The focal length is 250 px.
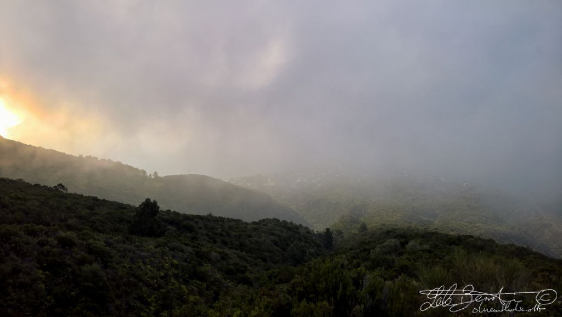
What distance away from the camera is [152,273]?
17766 mm

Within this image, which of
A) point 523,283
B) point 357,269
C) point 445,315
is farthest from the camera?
point 357,269

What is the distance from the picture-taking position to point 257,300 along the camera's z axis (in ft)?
31.0

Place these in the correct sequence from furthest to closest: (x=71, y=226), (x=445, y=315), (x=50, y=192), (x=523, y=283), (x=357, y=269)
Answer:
(x=50, y=192) > (x=71, y=226) > (x=357, y=269) > (x=523, y=283) > (x=445, y=315)

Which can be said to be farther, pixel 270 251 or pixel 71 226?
pixel 270 251

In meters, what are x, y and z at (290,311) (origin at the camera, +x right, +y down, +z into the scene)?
(0.30, 4.74, 7.92)

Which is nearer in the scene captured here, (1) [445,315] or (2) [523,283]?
(1) [445,315]

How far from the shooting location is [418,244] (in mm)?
26938

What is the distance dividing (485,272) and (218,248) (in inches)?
1130

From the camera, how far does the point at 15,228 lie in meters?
16.1

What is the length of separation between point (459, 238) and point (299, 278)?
30.7 m

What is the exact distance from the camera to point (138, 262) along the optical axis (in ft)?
60.0

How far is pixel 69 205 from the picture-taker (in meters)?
29.2

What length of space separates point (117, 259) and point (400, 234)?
3802 centimetres

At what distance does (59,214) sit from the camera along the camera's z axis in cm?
2488

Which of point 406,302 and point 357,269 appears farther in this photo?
point 357,269

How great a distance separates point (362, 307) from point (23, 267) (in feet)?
52.1

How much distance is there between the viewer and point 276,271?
19406 mm

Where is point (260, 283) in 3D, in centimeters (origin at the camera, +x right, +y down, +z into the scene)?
(-139, 844, 1719)

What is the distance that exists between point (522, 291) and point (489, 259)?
203cm

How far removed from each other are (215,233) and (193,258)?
15911mm

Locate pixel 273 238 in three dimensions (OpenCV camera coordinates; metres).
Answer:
(-1.53, 15.42, 49.03)

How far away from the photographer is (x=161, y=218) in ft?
121
